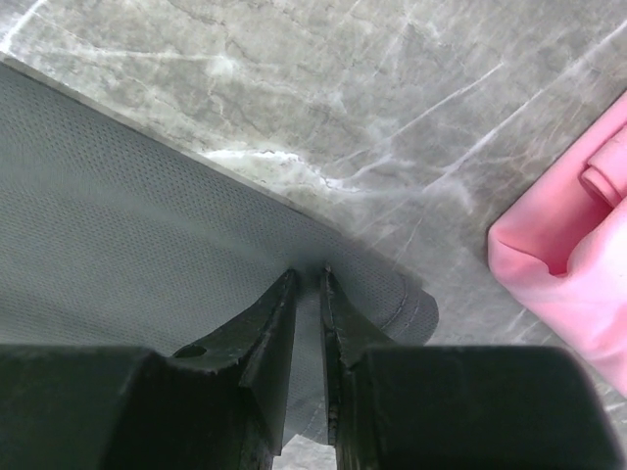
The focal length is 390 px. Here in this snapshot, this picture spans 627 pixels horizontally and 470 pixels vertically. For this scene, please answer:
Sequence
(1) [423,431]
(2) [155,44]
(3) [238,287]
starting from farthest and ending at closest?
(3) [238,287]
(2) [155,44]
(1) [423,431]

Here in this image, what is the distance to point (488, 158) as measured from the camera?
14.1 cm

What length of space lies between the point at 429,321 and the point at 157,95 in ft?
0.459

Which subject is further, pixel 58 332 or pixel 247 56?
pixel 58 332

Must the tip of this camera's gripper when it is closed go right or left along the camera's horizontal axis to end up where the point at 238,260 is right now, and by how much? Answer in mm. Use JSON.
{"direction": "left", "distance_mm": 26}

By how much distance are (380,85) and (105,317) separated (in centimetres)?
13.5

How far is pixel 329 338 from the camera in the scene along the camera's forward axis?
0.086 meters

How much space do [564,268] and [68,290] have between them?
0.636 ft

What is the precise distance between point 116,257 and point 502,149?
14.6 cm

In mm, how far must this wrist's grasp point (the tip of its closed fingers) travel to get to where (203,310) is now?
45

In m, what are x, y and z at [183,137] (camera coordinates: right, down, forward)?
(-0.044, -0.030, 0.122)

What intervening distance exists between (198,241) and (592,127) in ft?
0.488

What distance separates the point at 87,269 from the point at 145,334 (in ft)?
0.118

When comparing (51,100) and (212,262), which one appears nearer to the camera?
(51,100)

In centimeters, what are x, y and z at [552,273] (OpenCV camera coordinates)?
(8.8, 1.5, 14.5)

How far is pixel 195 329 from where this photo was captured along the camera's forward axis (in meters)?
0.160

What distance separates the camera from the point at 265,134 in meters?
0.125

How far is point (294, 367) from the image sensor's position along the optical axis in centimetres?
17.6

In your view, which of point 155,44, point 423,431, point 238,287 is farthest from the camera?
point 238,287

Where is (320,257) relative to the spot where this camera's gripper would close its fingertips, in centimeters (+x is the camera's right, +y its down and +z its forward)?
(0.5, -0.9, 0.1)

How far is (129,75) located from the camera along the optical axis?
11.2cm

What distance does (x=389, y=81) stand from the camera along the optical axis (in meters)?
0.123

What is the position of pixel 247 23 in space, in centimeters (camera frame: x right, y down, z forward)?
(-2.1, -6.0, 11.0)

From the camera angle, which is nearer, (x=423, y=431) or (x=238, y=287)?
(x=423, y=431)

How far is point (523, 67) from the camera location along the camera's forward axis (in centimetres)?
12.7

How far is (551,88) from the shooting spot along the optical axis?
0.433 ft

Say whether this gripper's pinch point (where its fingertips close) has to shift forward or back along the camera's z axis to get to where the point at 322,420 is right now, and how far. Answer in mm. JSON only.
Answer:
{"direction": "forward", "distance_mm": 44}
